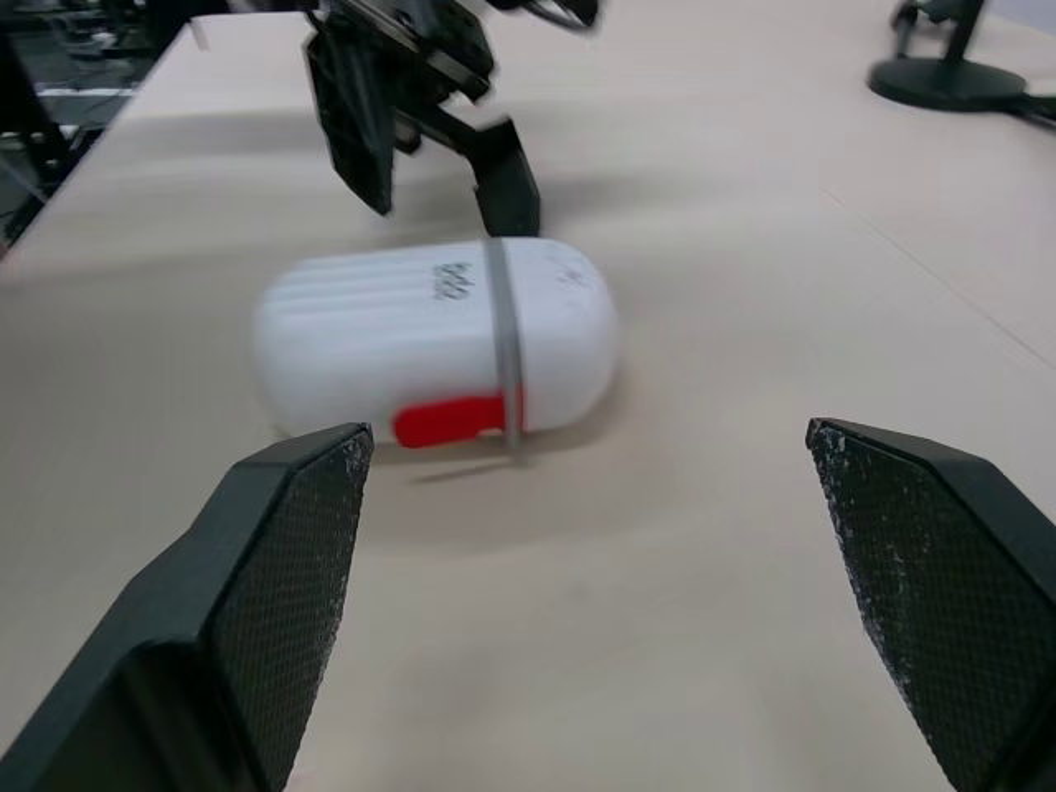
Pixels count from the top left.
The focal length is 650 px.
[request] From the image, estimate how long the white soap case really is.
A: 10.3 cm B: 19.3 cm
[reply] A
